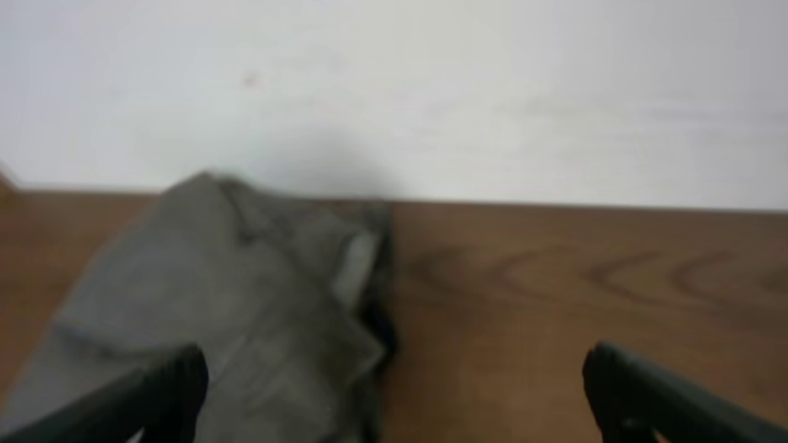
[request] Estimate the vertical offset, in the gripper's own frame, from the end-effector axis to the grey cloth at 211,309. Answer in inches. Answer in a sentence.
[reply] It's 5.7 in down.
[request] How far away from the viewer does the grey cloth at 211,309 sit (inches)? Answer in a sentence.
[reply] Its depth is about 13.4 in.
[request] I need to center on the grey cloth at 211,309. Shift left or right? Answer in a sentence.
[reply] I'm going with left.
